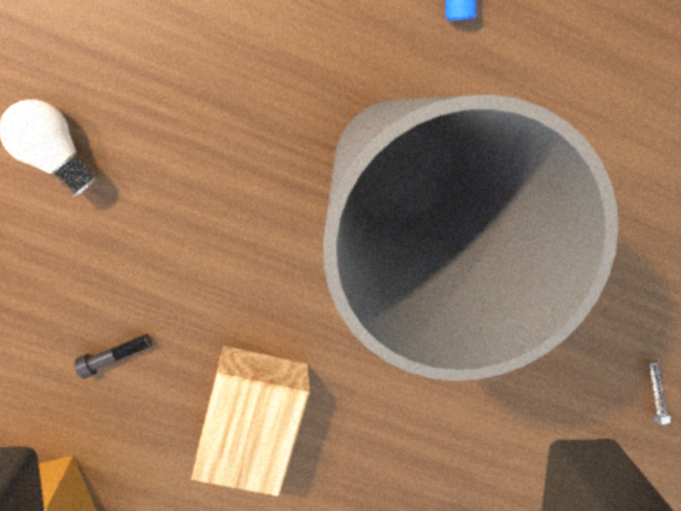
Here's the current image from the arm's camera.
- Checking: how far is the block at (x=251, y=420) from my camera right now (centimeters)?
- 26.1 cm
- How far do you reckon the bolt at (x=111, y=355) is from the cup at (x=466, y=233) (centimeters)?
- 14.9 cm
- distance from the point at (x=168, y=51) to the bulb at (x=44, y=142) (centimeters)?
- 5.4 cm
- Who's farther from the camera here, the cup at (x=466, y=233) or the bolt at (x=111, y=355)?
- The bolt
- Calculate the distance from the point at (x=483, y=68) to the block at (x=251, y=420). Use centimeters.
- 16.2 cm
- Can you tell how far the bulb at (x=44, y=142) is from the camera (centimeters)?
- 22.7 cm
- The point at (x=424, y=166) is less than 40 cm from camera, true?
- Yes
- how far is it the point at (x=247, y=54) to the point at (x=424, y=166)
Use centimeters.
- 7.9 cm
